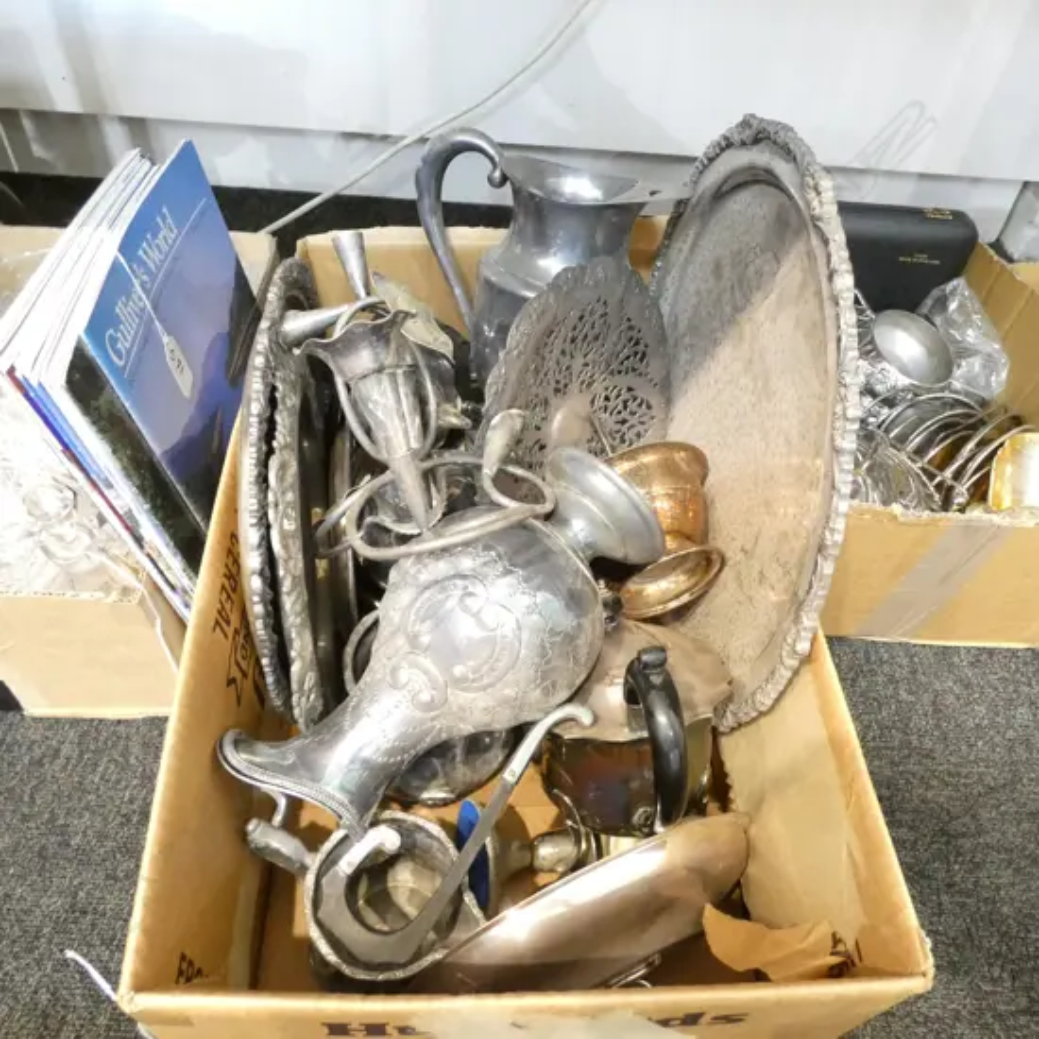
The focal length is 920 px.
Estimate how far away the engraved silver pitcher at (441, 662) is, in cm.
58.3
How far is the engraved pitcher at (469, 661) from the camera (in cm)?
58.3
